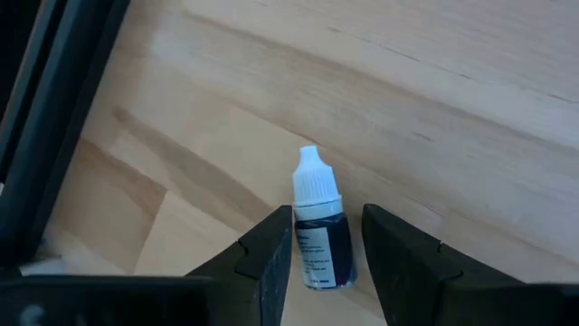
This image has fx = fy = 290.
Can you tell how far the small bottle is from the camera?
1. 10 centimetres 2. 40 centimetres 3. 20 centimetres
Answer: 1
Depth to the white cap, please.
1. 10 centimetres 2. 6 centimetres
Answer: 1
